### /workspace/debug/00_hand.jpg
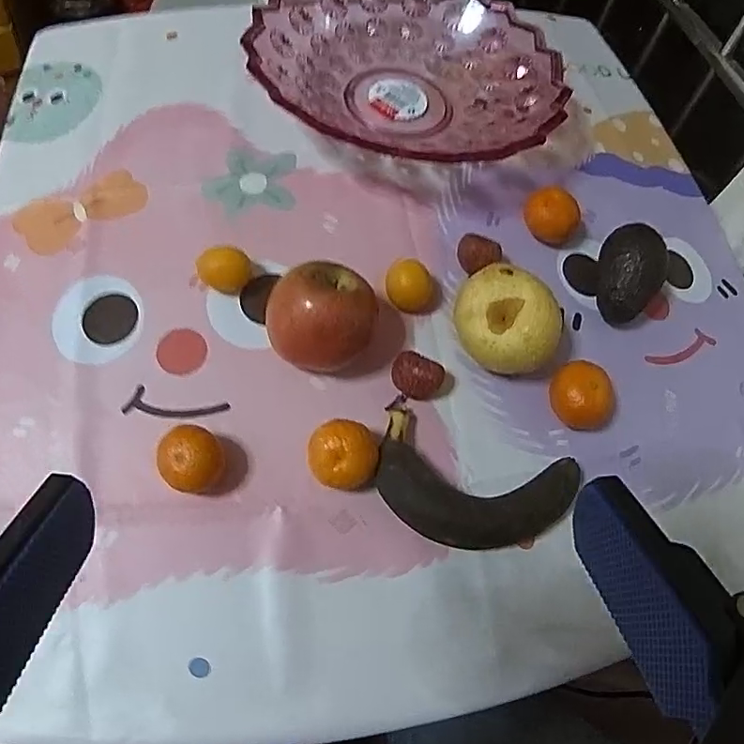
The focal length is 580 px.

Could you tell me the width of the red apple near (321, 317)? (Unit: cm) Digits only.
6.5
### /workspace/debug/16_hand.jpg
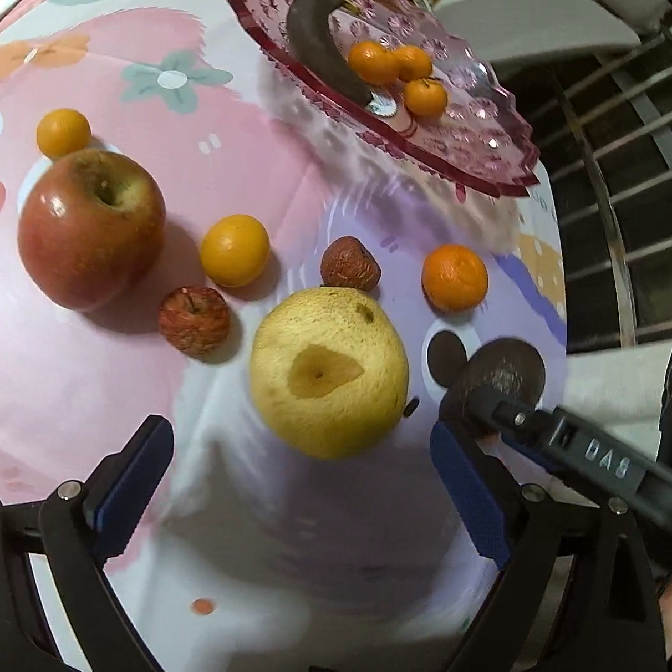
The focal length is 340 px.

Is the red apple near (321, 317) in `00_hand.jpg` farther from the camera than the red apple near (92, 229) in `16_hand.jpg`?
Yes.
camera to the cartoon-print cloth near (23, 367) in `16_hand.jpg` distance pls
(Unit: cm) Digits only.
12.1
